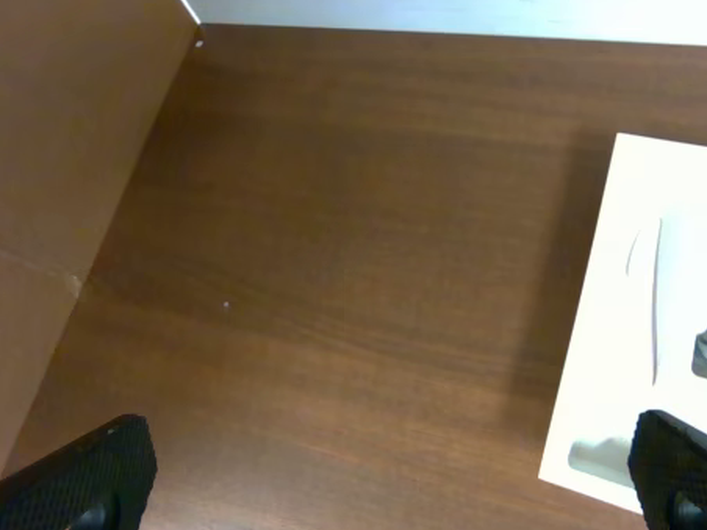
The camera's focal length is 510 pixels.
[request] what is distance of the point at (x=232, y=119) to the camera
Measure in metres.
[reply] Approx. 0.693 m
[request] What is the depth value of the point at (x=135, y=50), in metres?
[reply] Approx. 0.677 m
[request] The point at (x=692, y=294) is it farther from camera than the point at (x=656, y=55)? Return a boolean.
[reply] False
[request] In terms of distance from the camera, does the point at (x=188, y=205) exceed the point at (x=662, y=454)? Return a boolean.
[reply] True
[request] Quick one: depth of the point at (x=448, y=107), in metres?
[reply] Approx. 0.604 m
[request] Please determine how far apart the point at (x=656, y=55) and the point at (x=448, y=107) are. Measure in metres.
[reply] Approx. 0.244 m
